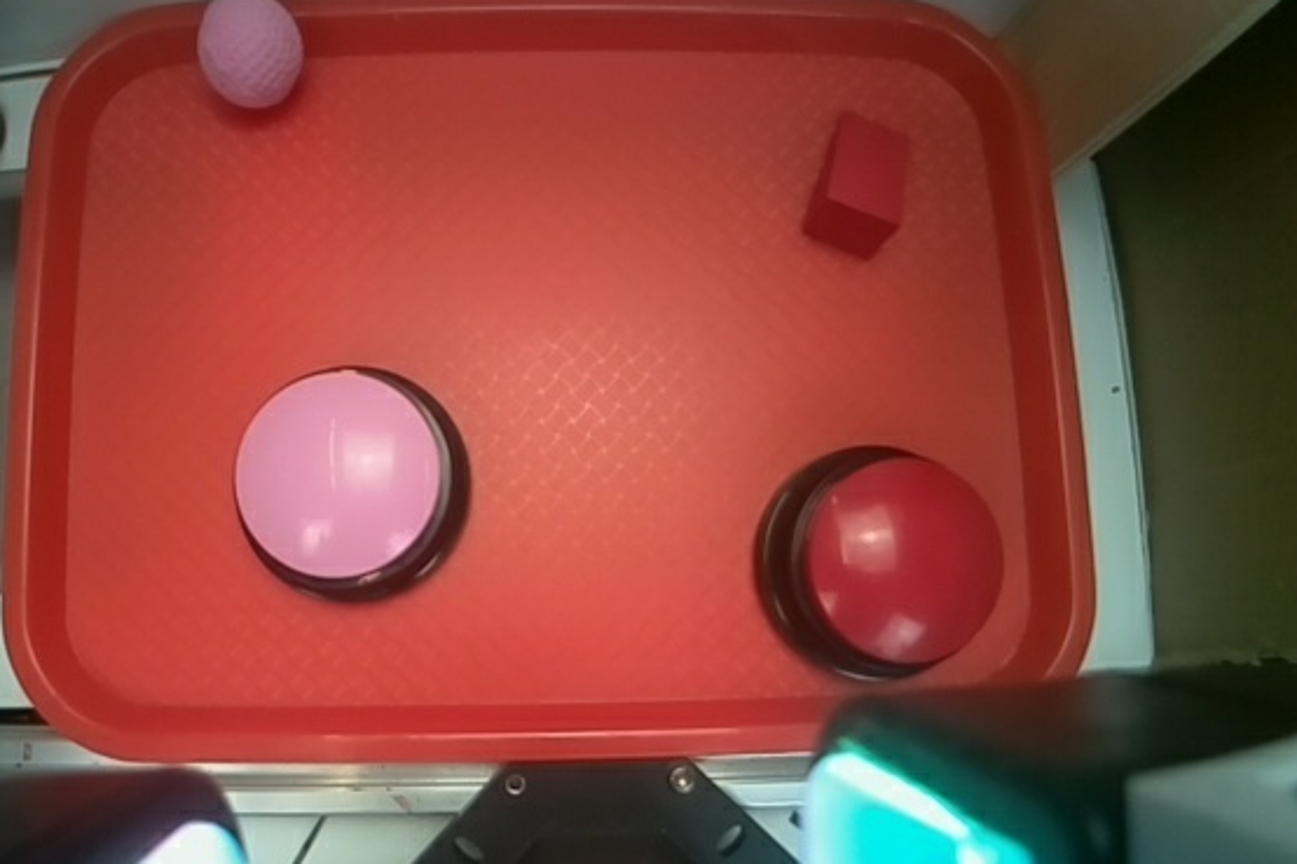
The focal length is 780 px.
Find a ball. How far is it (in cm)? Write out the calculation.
Location: (251, 48)
Edge pixels: (197, 50), (303, 50)
Apparent size = 303 - 197 = 106 px
Real size ≈ 4.2 cm
Depth = focal length × real size / apparent size = 780 × 4.2 / 106 = 30.9 cm
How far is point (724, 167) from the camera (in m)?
0.31
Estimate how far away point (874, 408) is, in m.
0.30
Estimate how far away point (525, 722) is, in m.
0.28
